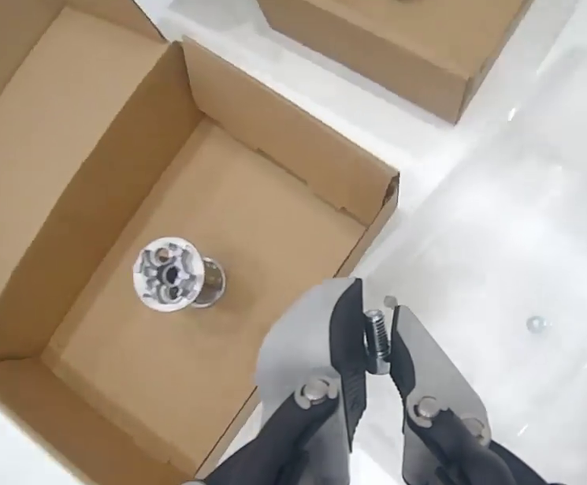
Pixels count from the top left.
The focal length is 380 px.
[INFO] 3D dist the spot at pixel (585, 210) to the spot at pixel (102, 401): 47.3 cm
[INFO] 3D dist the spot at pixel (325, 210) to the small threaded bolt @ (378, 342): 24.4 cm
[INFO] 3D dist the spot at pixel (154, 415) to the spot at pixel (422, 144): 35.1 cm
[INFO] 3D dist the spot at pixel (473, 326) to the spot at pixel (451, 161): 15.1 cm
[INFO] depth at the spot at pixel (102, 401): 35.4 cm
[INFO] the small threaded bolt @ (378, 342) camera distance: 12.1 cm
